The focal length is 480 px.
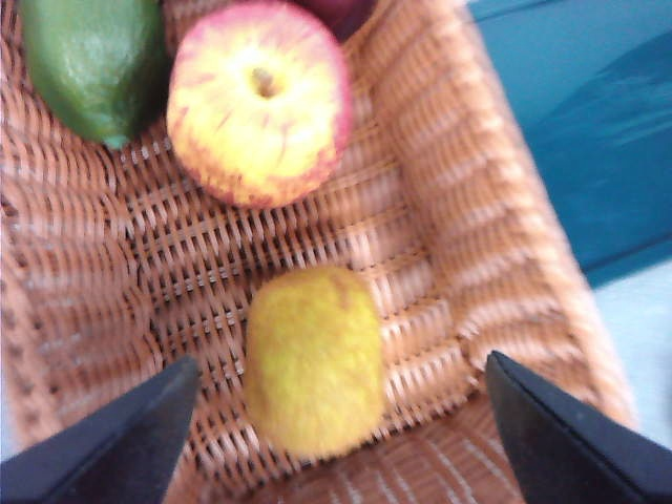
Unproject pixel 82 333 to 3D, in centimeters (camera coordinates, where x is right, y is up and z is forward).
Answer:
(-9.6, -3.0, 17.6)

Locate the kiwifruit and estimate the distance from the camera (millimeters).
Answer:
[313, 356], 163 millimeters

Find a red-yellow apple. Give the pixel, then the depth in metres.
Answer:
(260,99), 0.164 metres

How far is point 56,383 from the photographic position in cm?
16.0

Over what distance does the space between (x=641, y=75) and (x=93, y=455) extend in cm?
30.7

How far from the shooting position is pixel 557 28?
266 mm

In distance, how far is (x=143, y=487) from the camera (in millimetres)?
96

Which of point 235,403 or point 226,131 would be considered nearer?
point 226,131

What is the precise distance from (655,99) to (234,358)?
26.2cm

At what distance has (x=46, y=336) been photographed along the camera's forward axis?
16.3 centimetres

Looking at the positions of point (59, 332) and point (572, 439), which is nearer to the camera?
point (572, 439)

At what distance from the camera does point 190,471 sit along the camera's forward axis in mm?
199

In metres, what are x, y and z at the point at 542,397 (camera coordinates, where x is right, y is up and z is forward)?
(0.039, -0.029, 0.096)

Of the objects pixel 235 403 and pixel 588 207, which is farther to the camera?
pixel 588 207

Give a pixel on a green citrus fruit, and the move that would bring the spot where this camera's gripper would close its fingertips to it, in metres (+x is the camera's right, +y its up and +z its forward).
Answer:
[90,64], offset (-0.096, 0.100, 0.056)

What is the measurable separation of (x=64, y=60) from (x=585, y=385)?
0.23 meters

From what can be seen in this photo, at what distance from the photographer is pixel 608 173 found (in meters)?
0.25

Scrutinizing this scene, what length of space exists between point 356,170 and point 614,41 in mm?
169

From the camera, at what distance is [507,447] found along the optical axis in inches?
4.30

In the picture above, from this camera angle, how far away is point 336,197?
229 mm
